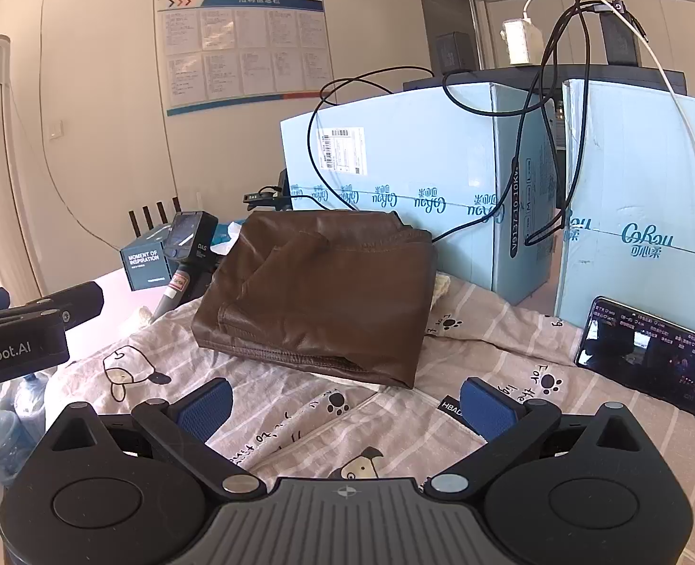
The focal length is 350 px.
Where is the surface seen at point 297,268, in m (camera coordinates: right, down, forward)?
(-0.053, -0.015, 0.378)

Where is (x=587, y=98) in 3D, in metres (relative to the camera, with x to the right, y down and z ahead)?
(0.204, -0.159, 0.221)

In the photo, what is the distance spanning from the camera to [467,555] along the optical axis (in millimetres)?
37

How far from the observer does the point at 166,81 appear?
1.483 meters

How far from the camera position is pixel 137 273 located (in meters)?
0.628

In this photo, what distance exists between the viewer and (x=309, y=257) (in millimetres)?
389

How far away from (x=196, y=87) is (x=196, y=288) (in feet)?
5.417

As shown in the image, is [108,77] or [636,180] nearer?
[636,180]

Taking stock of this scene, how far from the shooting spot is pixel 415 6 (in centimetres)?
239.7

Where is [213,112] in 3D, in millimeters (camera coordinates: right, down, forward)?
(-737, -945, 1702)

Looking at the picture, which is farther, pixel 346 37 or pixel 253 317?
pixel 346 37

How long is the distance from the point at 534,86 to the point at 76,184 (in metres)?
1.843

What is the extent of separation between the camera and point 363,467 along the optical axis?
226 millimetres

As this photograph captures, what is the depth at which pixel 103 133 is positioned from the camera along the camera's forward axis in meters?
1.344

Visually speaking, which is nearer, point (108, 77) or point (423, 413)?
point (423, 413)

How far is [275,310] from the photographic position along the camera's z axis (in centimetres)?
32.6

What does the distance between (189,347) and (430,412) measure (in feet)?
0.942

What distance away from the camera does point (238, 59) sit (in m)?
1.697

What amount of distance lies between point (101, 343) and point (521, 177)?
2.073 feet

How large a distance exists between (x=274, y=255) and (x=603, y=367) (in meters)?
0.361

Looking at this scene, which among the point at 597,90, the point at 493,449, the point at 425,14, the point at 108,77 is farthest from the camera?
the point at 425,14

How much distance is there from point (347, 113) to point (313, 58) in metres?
1.960

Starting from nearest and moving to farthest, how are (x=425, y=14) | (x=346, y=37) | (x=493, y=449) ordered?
(x=493, y=449) → (x=346, y=37) → (x=425, y=14)
